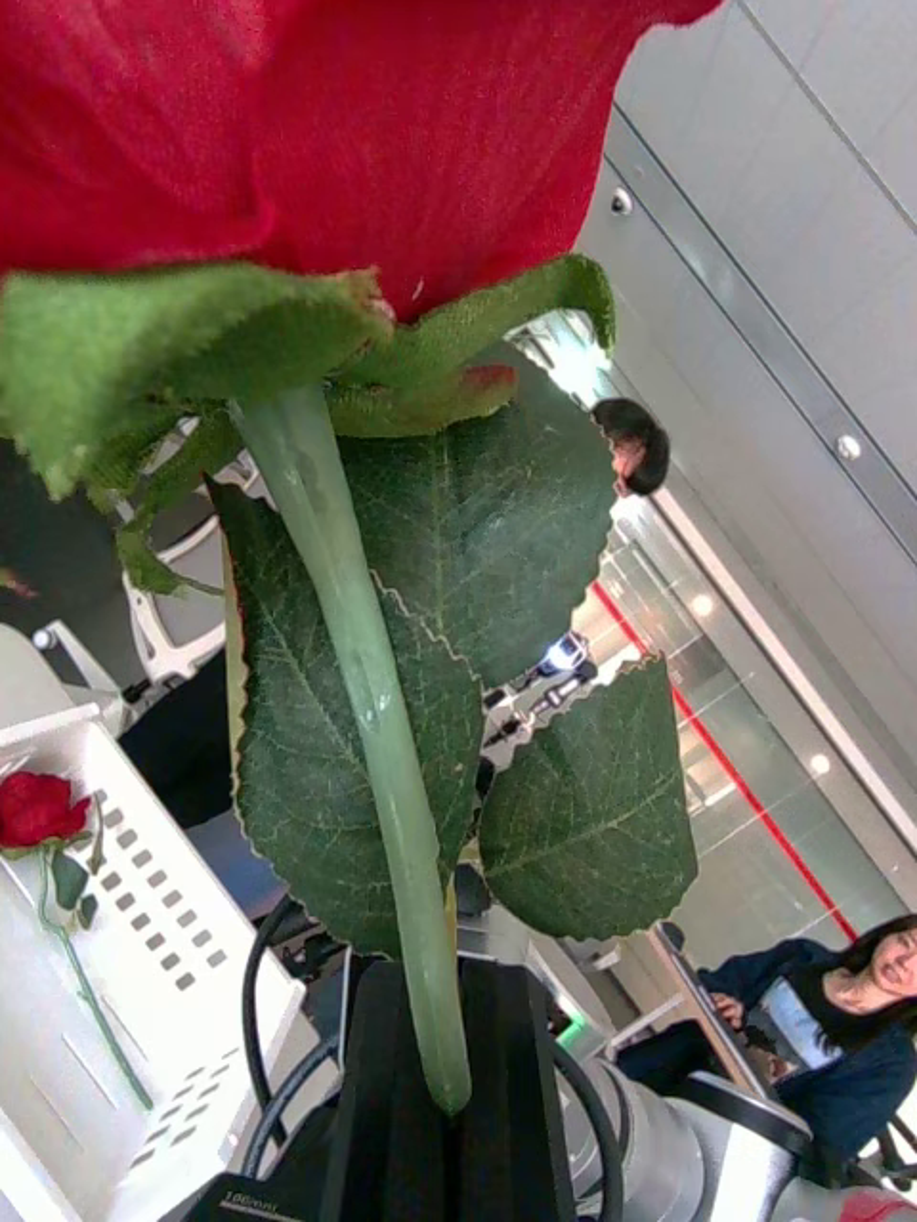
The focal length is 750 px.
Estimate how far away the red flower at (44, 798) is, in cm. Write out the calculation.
Physical size ≈ 5.7 cm
Edge pixels: (44, 776), (44, 839)
Size in the image = 839 − 776 = 63 px
Distance from the camera = focal length × physical size ÷ size in the image = 750 × 5.7 ÷ 63 = 67.9 cm
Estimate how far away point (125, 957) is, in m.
0.727
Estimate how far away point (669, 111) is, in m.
2.781
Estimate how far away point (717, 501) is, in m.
4.706
